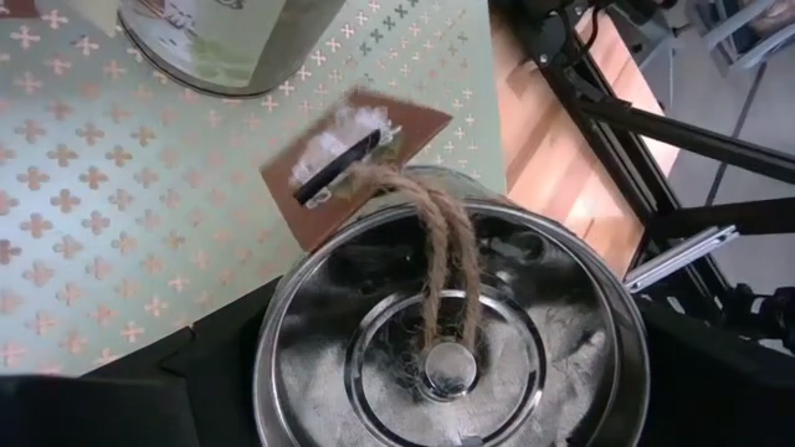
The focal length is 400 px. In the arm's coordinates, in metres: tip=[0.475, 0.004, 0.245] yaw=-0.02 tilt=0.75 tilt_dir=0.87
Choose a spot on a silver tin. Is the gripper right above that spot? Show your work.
Silver tin: pixel (548, 389)
Going straight down, the gripper lands at: (437, 298)
Error right in the picture ≈ 0.009 m
Error up in the picture ≈ -0.021 m
Picture right, in the arm's axes = (cos(yaw), sin(yaw)) = (cos(-0.02), sin(-0.02)) = (1.000, -0.020)
Picture up, in the arm's axes = (-sin(yaw), cos(yaw)) = (0.020, 1.000)
Move = error right * picture right + error up * picture up = 0.009 * (1.000, -0.020) + (-0.021) * (0.020, 1.000) = (0.009, -0.021) m
Goal = tip + move = (0.475, 0.004) + (0.009, -0.021) = (0.484, -0.017) m
Length of the move = sqrt(0.009^2 + (-0.021)^2) = 0.023 m
Lined up (within 0.02 m)? 0.023 >= 0.02, so no
